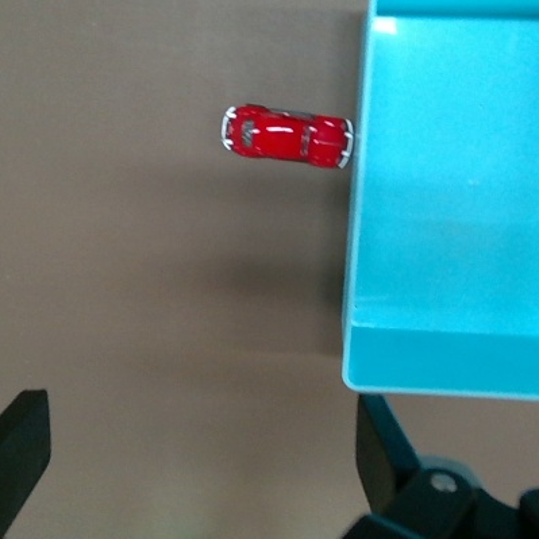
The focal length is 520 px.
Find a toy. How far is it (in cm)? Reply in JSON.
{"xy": [255, 130], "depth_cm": 45.4}
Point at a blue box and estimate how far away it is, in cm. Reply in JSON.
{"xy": [511, 242], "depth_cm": 49.2}
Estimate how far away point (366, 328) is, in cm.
52.2
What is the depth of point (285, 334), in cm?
53.2
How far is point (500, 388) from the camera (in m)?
0.43
